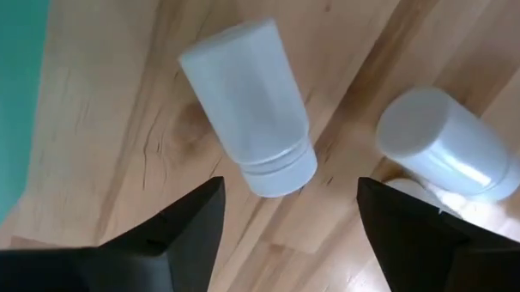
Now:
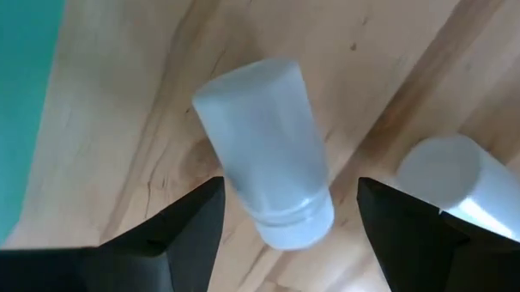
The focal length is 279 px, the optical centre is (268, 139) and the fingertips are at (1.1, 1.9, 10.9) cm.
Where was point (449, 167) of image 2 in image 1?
[421, 115]
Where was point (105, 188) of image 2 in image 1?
[104, 155]
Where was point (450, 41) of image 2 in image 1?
out of view
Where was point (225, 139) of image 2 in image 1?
[212, 95]
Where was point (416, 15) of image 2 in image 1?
out of view
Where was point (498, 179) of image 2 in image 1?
[467, 126]
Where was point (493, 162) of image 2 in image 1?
[465, 113]
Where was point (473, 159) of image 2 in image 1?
[442, 107]
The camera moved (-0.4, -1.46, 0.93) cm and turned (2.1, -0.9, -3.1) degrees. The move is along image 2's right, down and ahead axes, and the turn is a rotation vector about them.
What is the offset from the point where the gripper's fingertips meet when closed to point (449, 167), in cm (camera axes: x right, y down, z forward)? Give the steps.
In image 1: (421, 115)
Lens distortion: small
Corrected for the turn = (421, 115) rotated by (-2.1, 0.9, 3.1) degrees = (427, 134)
Disparity in y = 134 − 167 = -33 px
Pixels from centre = 134 − 139 = -5 px
Depth = (focal length × move down − pixels from centre × move ahead) ÷ disparity = (279 × (-1.46) − (-5) × 0.93) ÷ (-33) = (-407.34 − (-4.65)) ÷ (-33) = -402.69 ÷ (-33) = 12.2 cm
Right of the camera = (x − centre x) × depth ÷ focal length = (449 − 268) × 12.2 ÷ 279 = 7.9 cm
Down from the camera = (y − centre y) × depth ÷ focal length = (167 − 139) × 12.2 ÷ 279 = 1.2 cm
Offset = (right, down, depth) − fingertips = (7.9, 1.2, 12.2) − (1.1, 1.9, 10.9) = (6.8, -0.7, 1.3) cm
Would the fingertips close on that exact spot? no
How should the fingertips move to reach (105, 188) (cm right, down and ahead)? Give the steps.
In image 1: (104, 155)
Lens distortion: small
Corrected for the turn = (104, 155) rotated by (-2.1, 0.9, 3.1) degrees = (109, 156)
Disparity in y = 156 − 188 = -32 px
Pixels from centre = 156 − 139 = 17 px
Depth = (focal length × move down − pixels from centre × move ahead) ÷ disparity = (279 × (-1.46) − 17 × 0.93) ÷ (-32) = (-407.34 − 15.81) ÷ (-32) = -423.15 ÷ (-32) = 13.2 cm
Right of the camera = (x − centre x) × depth ÷ focal length = (105 − 268) × 13.2 ÷ 279 = -7.7 cm
Down from the camera = (y − centre y) × depth ÷ focal length = (188 − 139) × 13.2 ÷ 279 = 2.3 cm
Offset = (right, down, depth) − fingertips = (-7.7, 2.3, 13.2) − (1.1, 1.9, 10.9) = (-8.8, 0.4, 2.3) cm
Would the fingertips close on that exact spot? no
